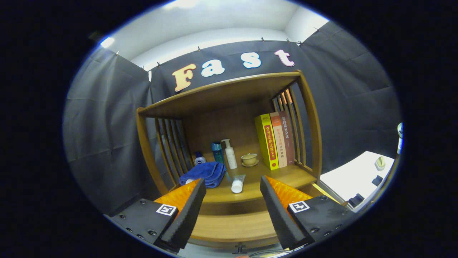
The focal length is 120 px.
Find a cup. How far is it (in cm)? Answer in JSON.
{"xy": [249, 158], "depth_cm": 56.0}
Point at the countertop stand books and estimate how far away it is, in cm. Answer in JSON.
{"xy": [274, 139], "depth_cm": 46.1}
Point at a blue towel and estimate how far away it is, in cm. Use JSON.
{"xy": [204, 172], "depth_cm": 44.9}
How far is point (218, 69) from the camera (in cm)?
92.2
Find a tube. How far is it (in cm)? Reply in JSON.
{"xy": [237, 184], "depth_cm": 36.1}
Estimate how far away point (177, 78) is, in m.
0.966
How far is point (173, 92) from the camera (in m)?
0.983
